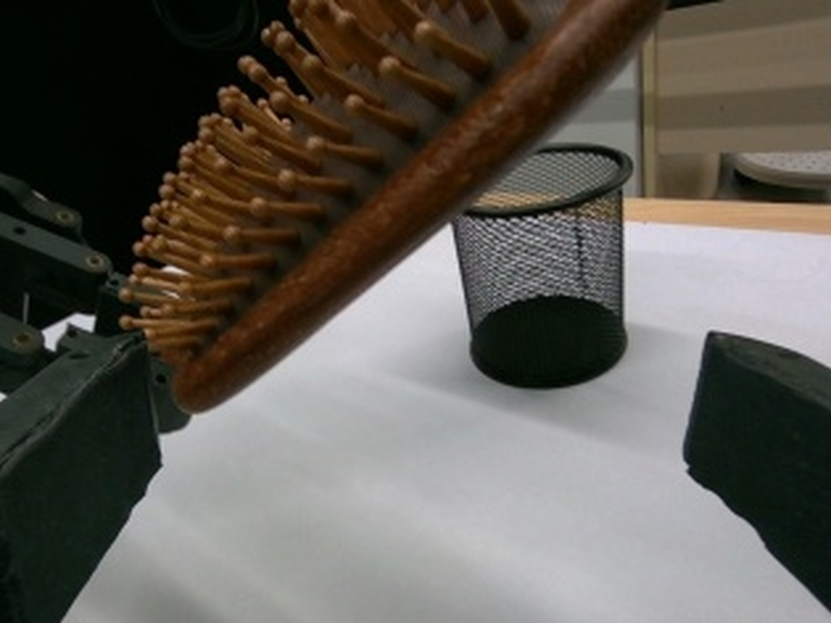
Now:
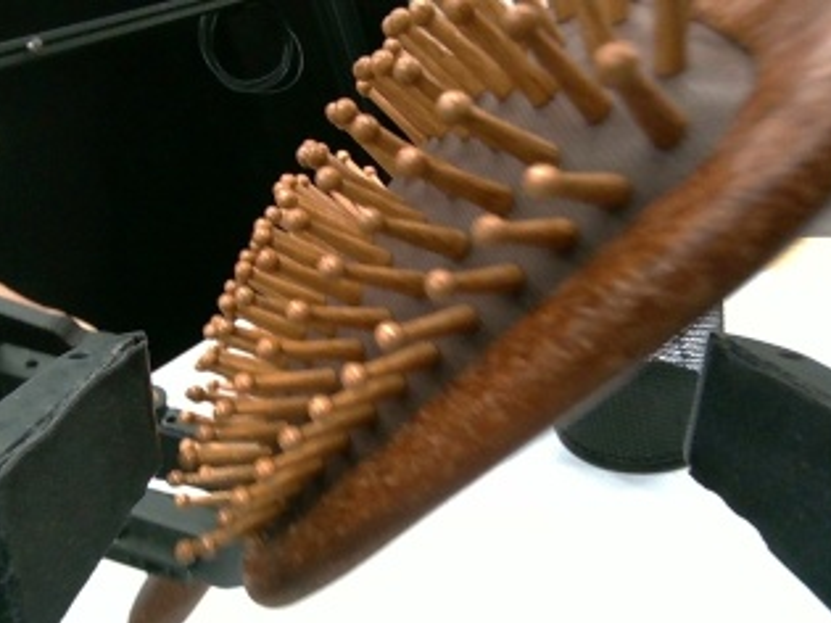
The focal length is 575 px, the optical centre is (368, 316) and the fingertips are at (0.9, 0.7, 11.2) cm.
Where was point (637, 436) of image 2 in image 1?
[542, 357]
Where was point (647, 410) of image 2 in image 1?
[553, 334]
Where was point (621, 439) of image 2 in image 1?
[527, 359]
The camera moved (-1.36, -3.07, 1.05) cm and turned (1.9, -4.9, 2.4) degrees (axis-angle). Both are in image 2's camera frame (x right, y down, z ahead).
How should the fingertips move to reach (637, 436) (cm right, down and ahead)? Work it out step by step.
Match in image 1: (542, 357)
Lens distortion: small
Corrected for the turn = (542, 357) rotated by (-1.9, 4.9, -2.4) degrees = (600, 369)
Parallax in y = 369 - 436 = -67 px
Pixels from centre = 369 - 316 = 53 px
Depth = (focal length × move down - pixels from centre × move ahead) / parallax = (575 × (-3.07) - 53 × 1.05) / (-67) = (-1765.25 - 55.65) / (-67) = -1820.9 / (-67) = 27.2 cm
Right of the camera ≈ 12.9 cm
Down from the camera ≈ 5.8 cm
Offset = (right, down, depth) - fingertips = (12.9, 5.8, 27.2) - (0.9, 0.7, 11.2) = (12.0, 5.1, 16.0) cm
Between the fingers? no
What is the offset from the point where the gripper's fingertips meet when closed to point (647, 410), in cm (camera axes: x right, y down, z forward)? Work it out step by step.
Match in image 1: (553, 334)
Lens distortion: small
Corrected for the turn = (553, 334) rotated by (-1.9, 4.9, -2.4) degrees = (610, 345)
Parallax in y = 345 - 410 = -65 px
Pixels from centre = 345 - 316 = 29 px
Depth = (focal length × move down - pixels from centre × move ahead) / parallax = (575 × (-3.07) - 29 × 1.05) / (-65) = (-1765.25 - 30.45) / (-65) = -1795.7 / (-65) = 27.6 cm
Right of the camera ≈ 13.6 cm
Down from the camera ≈ 4.6 cm
Offset = (right, down, depth) - fingertips = (13.6, 4.6, 27.6) - (0.9, 0.7, 11.2) = (12.7, 3.9, 16.4) cm
Between the fingers? no
